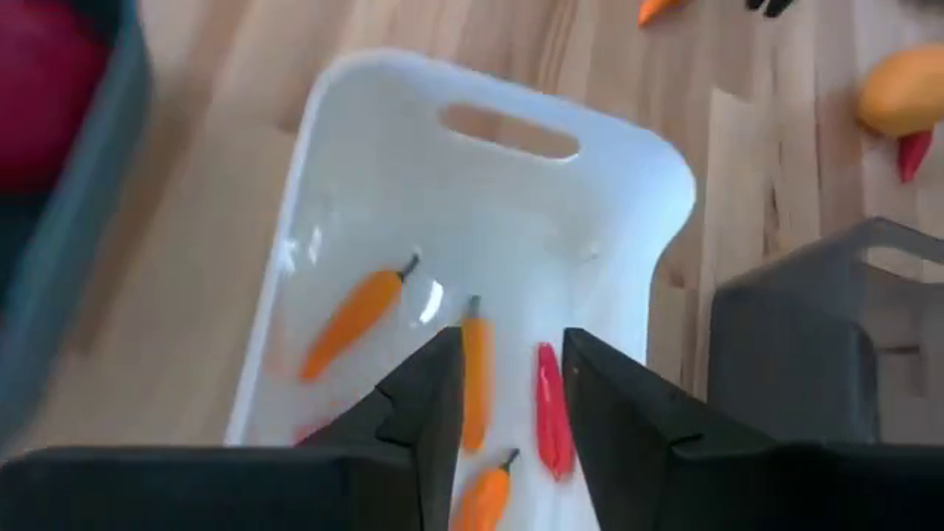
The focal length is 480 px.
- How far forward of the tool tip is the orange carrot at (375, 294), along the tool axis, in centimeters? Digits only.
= 9
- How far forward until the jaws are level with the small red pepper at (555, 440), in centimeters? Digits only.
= 7
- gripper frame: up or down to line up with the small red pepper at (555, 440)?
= down
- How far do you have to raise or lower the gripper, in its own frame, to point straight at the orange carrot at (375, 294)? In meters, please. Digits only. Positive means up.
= -0.02
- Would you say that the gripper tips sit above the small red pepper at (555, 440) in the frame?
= yes
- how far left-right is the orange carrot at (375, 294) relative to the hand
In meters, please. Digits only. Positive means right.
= -0.05
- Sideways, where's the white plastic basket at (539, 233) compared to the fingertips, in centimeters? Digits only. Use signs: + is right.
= 2
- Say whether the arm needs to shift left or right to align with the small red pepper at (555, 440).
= right
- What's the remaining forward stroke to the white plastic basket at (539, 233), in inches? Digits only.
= 5
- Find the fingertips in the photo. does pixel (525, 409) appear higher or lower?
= lower
